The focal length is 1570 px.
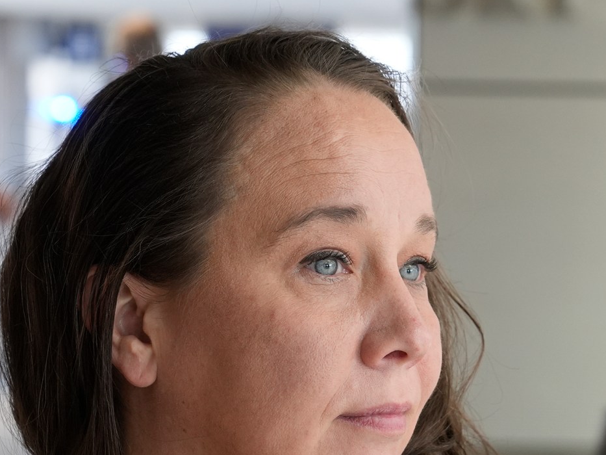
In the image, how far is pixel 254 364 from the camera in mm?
1126

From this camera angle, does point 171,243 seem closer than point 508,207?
Yes

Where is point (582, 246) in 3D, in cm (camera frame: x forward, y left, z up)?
(540, -97, -7)

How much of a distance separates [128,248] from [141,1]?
65.9 ft

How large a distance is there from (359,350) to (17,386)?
1.01ft

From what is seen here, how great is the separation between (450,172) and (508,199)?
0.96 feet

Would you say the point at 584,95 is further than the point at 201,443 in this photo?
Yes

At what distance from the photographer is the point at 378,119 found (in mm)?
1191

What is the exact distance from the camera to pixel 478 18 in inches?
212

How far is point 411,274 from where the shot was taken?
47.0 inches

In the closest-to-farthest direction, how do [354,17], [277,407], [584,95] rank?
[277,407]
[584,95]
[354,17]

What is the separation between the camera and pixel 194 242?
1156mm

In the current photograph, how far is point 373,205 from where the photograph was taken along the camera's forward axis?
114 cm

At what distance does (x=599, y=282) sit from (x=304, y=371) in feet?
14.5

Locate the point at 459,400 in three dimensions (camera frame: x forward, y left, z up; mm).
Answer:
(1335, -133, -148)

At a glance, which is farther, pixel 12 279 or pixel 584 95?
pixel 584 95

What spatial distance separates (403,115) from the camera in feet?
4.16

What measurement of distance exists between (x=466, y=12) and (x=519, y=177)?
0.59m

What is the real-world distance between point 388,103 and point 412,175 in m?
0.10

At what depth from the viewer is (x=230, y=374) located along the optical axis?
1.14 metres

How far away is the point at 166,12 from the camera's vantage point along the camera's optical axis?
23.0 meters

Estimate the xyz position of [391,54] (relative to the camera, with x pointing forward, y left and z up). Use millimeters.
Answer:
(24759, -1400, 2711)

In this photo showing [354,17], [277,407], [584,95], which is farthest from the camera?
[354,17]
